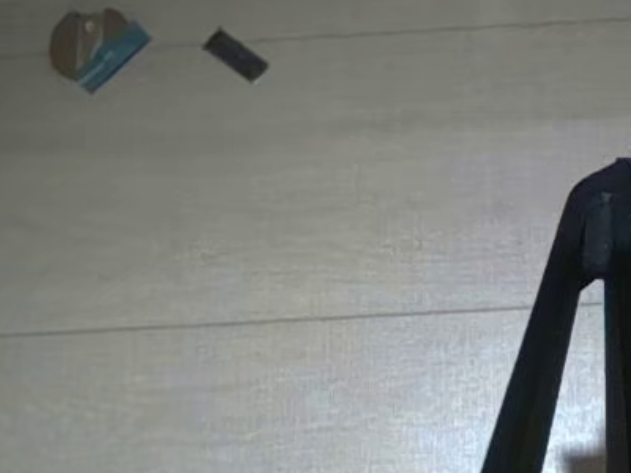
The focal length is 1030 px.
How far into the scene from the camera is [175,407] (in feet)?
2.261

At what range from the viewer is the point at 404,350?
0.660 m

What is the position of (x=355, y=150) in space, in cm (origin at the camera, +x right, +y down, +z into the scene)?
(3.0, -5.8, 70.2)

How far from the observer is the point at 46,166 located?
0.754m

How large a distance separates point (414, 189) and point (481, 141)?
0.183ft

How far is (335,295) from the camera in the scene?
68.1cm

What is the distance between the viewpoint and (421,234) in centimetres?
67.6

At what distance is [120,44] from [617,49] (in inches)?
13.57

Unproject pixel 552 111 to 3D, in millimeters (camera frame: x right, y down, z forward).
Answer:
(160, -85, 674)

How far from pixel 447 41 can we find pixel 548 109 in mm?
86

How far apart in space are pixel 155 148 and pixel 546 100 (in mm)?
267

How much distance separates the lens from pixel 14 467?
2.320ft

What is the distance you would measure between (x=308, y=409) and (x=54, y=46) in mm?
316

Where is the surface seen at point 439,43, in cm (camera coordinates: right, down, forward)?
(8.7, -13.3, 70.6)

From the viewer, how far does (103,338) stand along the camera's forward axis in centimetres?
71.4

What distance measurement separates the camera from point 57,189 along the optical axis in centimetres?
74.8

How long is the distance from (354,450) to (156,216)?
0.678 feet

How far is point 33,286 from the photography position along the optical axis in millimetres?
735
